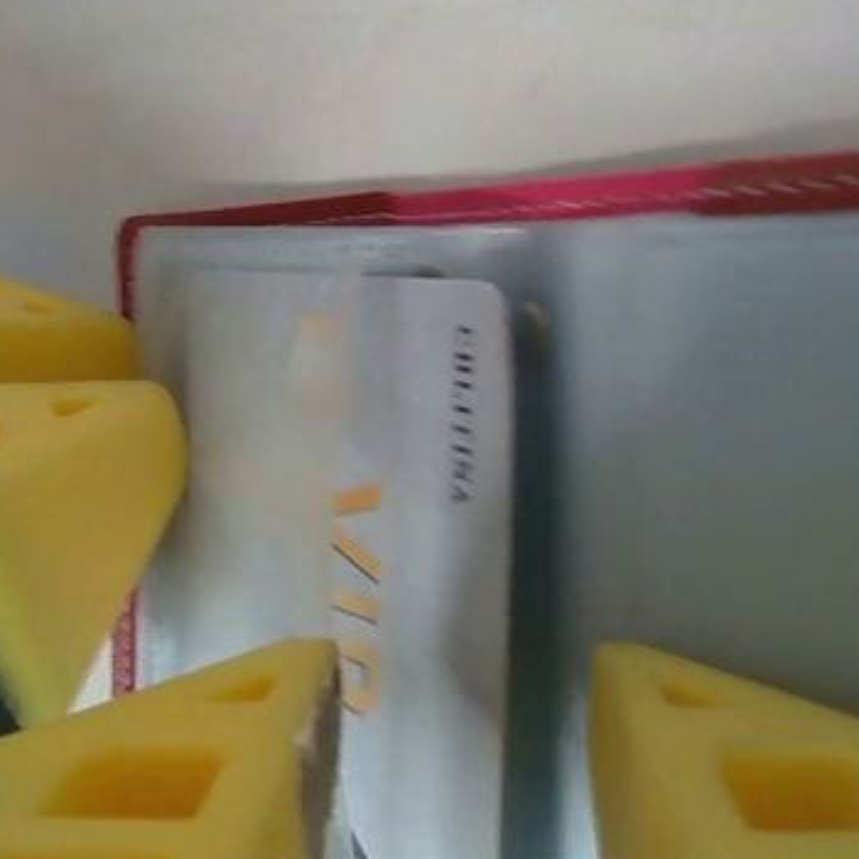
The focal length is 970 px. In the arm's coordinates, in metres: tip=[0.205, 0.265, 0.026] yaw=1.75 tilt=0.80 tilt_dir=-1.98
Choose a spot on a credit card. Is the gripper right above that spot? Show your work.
Credit card: at (411, 489)
Where the gripper would land: (514, 664)
Gap right in the picture ≈ -0.015 m
Gap up in the picture ≈ 0.016 m
Picture right, in the arm's axes = (cos(yaw), sin(yaw)) = (cos(1.75), sin(1.75)) = (-0.178, 0.984)
Picture up, in the arm's axes = (-sin(yaw), cos(yaw)) = (-0.984, -0.178)
Move = gap right × picture right + gap up × picture up = -0.015 × (-0.178, 0.984) + 0.016 × (-0.984, -0.178) = (-0.013, -0.018) m
Goal = tip + move = (0.205, 0.265) + (-0.013, -0.018) = (0.192, 0.247) m
Length of the move = √((-0.013)² + (-0.018)²) = 0.022 m
Lined up (within 0.02 m)? 0.022 ≥ 0.02, so no
